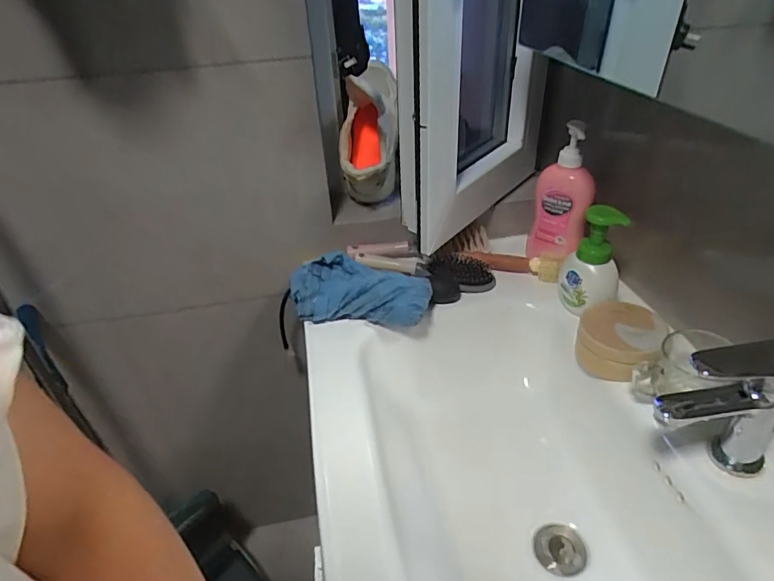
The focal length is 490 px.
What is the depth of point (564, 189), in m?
0.731
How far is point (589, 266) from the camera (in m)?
0.653
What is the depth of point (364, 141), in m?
0.759
